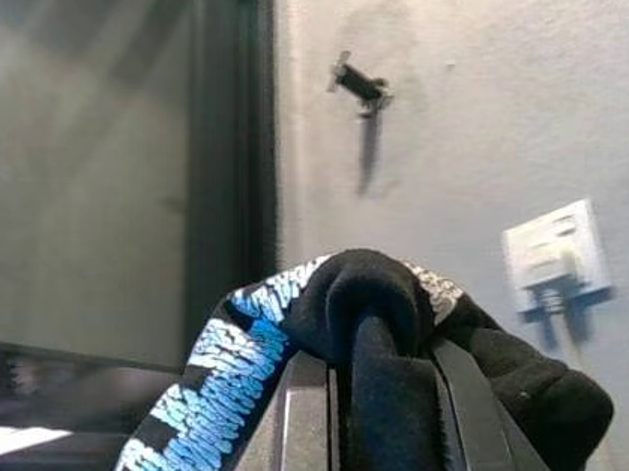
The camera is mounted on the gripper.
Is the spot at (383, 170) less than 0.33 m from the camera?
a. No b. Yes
a.

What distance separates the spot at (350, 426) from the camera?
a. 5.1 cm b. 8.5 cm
b.

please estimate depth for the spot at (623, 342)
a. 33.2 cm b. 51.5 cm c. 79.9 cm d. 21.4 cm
b.

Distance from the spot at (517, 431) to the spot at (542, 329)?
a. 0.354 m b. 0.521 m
b.

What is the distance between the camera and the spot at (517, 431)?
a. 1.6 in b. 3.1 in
b.

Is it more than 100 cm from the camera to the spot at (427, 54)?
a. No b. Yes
a.

